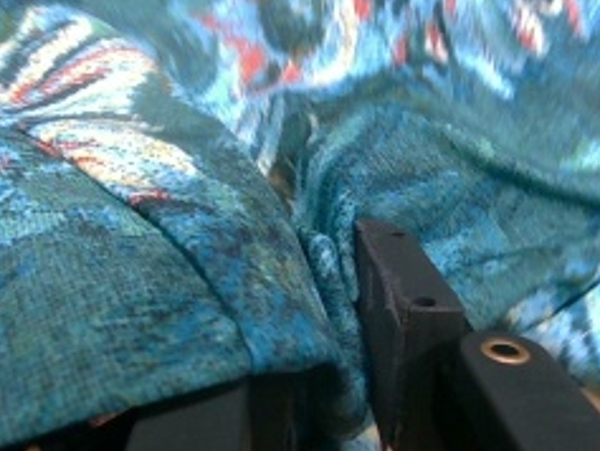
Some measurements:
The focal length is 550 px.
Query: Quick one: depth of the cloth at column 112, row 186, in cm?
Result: Its depth is about 8.9 centimetres.
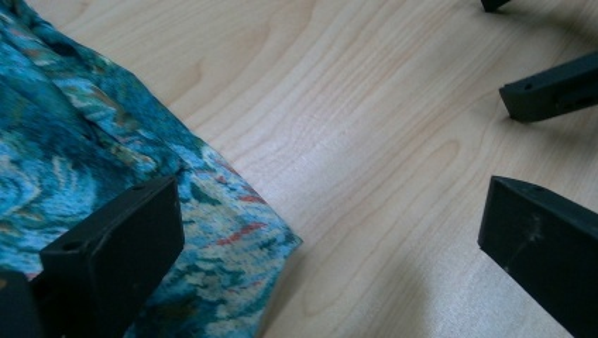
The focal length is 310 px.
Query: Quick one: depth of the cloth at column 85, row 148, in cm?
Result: Its depth is about 11.3 centimetres.
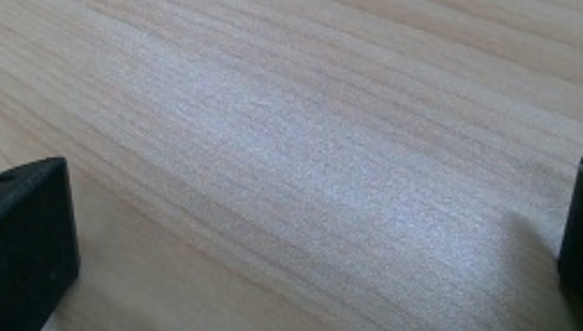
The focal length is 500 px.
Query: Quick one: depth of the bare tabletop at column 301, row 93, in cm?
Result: Its depth is about 11.3 centimetres.
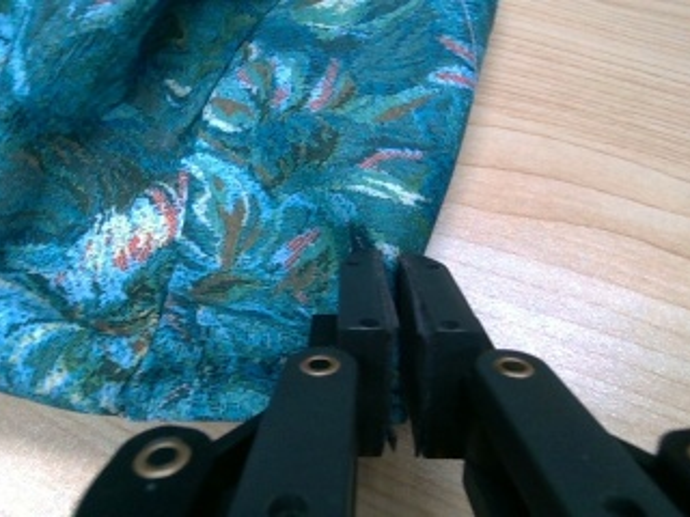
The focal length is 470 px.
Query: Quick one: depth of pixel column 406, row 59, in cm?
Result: Its depth is about 13.7 centimetres.
